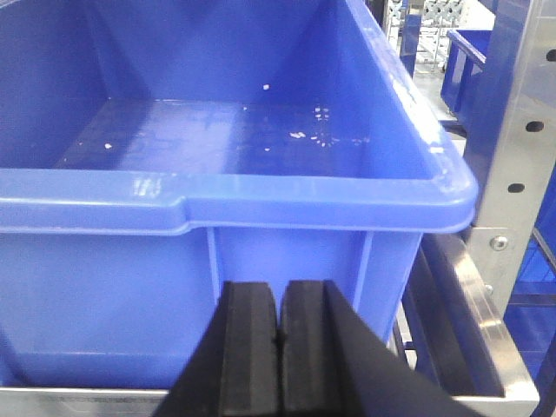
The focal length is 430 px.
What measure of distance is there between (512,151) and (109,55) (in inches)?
19.70

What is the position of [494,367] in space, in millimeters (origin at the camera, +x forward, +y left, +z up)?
(256, -128, -102)

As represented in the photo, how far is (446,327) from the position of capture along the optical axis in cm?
31.6

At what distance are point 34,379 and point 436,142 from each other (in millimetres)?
251

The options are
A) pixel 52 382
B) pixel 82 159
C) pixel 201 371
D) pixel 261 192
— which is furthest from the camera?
pixel 82 159

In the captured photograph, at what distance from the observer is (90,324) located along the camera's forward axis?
0.218 m

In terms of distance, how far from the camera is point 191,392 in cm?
7.3

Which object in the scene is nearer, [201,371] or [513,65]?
[201,371]

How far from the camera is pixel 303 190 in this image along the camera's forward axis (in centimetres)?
17.3

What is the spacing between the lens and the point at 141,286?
0.201m

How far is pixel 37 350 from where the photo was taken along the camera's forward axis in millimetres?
229

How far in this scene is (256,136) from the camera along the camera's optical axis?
1.769 feet

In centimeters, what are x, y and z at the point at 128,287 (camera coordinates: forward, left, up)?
(20.2, 7.0, -4.4)

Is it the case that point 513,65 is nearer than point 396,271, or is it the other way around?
point 396,271

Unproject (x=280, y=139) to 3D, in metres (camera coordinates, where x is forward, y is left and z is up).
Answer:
(0.537, -0.003, 0.069)

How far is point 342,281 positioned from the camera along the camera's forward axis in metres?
0.211

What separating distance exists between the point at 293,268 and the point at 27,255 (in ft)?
0.382

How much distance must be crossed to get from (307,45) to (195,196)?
452mm

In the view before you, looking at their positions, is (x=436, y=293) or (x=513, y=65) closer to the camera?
(x=513, y=65)

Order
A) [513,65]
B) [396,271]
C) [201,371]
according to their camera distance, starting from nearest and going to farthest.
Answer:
[201,371] < [396,271] < [513,65]

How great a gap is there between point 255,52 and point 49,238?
0.451 m

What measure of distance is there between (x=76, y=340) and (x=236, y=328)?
0.567 ft

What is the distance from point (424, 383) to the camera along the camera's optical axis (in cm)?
7.0
